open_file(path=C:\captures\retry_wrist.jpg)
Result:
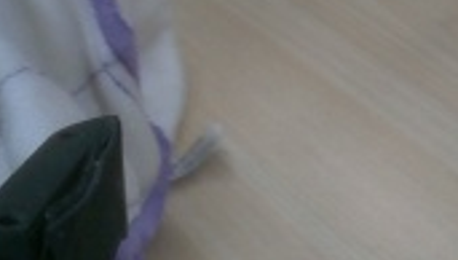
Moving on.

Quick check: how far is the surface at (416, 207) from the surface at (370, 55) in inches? They're about 2.8 inches apart.
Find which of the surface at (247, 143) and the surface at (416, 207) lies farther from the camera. The surface at (247, 143), I'd say.
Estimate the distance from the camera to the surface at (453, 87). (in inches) It's roughly 8.3 inches from the lens.
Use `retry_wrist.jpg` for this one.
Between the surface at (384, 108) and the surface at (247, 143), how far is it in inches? About 2.1 inches.
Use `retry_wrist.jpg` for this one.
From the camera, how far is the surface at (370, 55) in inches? It's 9.1 inches away.
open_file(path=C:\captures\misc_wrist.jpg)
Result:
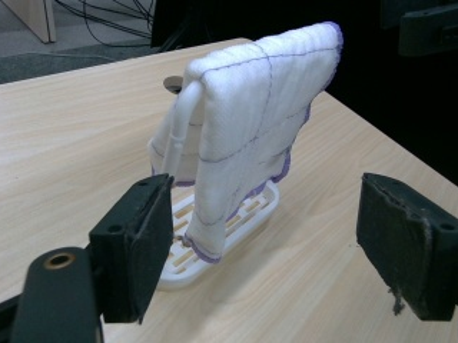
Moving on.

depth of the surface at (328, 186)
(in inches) It's about 15.7 inches away.
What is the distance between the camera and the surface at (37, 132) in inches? The camera is 13.0 inches from the surface at (37, 132).
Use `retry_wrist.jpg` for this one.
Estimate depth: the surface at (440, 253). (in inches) 7.0 inches, roughly.
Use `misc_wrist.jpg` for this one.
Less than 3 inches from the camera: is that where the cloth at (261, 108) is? no
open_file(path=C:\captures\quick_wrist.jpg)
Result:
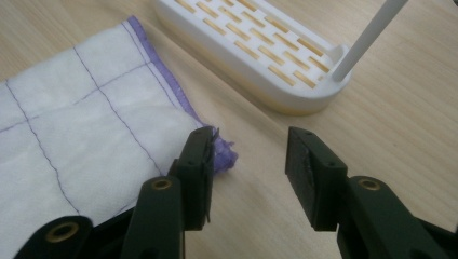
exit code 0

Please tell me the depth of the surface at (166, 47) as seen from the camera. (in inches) 7.1 inches, roughly.
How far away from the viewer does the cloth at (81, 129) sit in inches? About 6.0 inches.
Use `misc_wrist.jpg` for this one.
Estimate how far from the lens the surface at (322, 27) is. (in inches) The camera is 7.7 inches from the surface at (322, 27).
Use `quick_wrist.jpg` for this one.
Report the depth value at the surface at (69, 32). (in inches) Approximately 7.2 inches.
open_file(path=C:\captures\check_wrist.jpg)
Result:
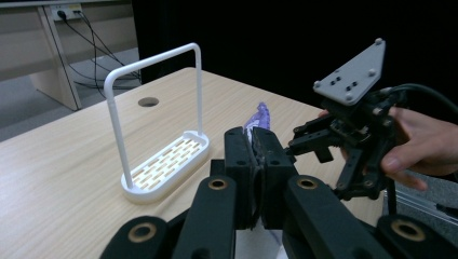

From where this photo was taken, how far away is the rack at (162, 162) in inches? It's 15.2 inches away.
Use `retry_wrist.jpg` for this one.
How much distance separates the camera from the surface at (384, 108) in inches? About 8.4 inches from the camera.
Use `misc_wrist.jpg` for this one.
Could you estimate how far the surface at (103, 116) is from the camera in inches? I'd say 14.7 inches.
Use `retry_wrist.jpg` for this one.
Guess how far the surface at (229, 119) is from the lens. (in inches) The camera is 9.0 inches from the surface at (229, 119).
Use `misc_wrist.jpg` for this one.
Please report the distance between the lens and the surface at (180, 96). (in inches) Estimated at 5.2 inches.
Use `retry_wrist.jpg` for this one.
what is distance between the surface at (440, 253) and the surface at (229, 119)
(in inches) Straight line: 3.7 inches.
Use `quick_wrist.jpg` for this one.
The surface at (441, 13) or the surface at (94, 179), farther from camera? That would be the surface at (441, 13).
